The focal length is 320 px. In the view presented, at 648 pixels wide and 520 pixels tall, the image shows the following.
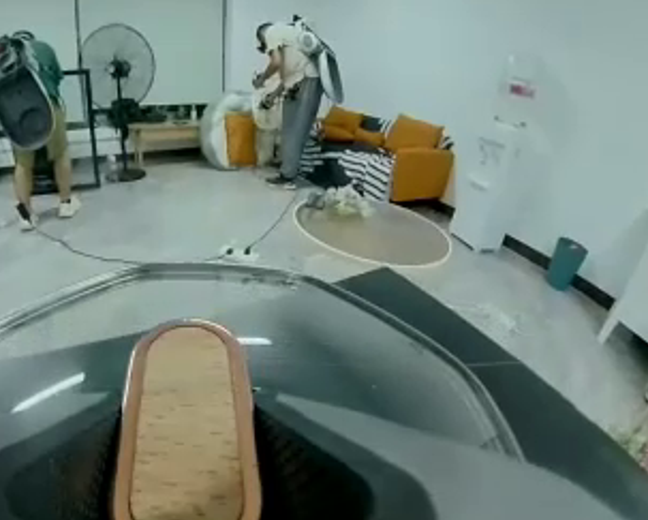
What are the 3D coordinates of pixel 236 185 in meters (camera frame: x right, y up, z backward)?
(-0.758, 0.676, -2.784)

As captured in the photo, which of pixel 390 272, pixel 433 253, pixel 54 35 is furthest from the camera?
pixel 54 35

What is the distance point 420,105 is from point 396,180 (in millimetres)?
909

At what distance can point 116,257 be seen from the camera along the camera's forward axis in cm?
149.8

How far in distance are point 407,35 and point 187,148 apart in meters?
2.661

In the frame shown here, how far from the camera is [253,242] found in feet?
6.362

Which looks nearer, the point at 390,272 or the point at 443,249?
the point at 390,272

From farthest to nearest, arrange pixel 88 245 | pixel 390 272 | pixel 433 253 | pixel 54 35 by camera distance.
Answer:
pixel 54 35, pixel 88 245, pixel 433 253, pixel 390 272

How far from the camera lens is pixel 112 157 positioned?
2459 mm

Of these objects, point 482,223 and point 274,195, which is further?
point 274,195

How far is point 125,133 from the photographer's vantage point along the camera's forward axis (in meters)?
2.647

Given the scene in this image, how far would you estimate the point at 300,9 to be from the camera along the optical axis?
342.2 centimetres

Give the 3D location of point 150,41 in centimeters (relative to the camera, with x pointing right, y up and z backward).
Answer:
(-171.8, 245.1, -271.8)

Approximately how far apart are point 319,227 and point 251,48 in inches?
127.58

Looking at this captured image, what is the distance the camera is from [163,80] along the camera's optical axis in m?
3.027

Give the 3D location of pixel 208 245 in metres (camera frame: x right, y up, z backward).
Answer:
(-0.669, 0.084, -1.821)

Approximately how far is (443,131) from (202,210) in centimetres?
214.4

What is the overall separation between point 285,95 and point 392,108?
1.117 meters

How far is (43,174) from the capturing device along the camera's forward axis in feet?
6.223

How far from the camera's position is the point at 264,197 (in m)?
2.626

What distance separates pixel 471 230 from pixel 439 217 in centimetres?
44.0

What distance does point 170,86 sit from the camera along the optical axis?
3.110 metres

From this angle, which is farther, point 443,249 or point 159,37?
point 159,37
